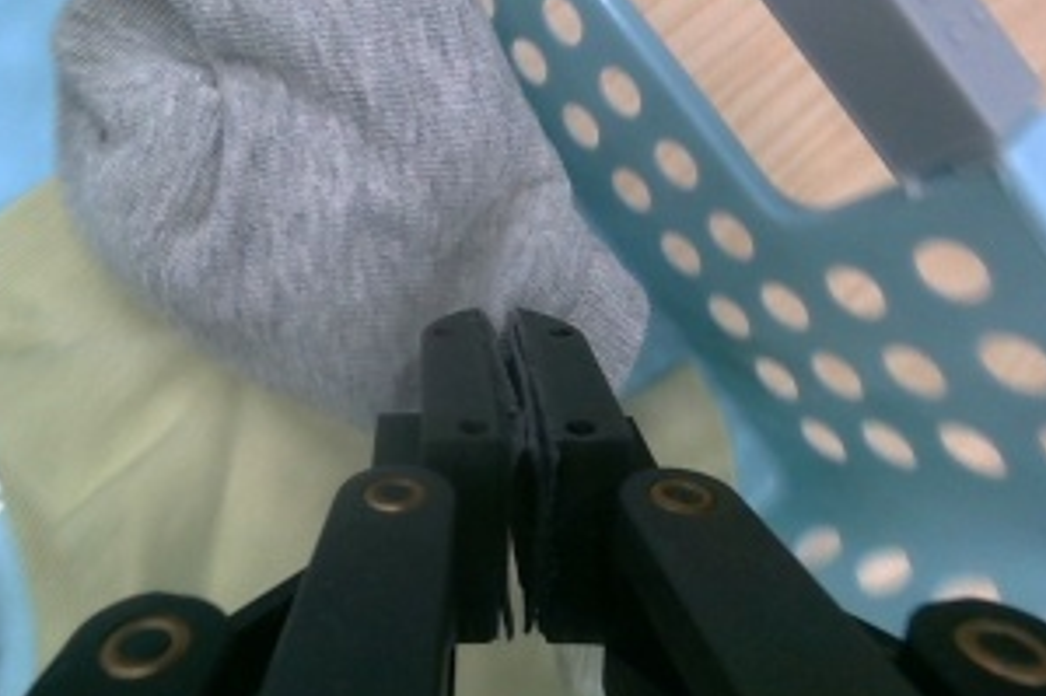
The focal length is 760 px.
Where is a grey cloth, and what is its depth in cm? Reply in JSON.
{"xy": [316, 180], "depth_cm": 10.1}
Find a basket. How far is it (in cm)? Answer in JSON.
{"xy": [921, 330], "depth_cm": 10.6}
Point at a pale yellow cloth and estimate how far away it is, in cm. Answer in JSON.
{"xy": [173, 473], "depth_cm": 13.5}
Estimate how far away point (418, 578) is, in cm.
6.0
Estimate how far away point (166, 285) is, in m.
0.100
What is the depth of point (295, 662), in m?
0.052
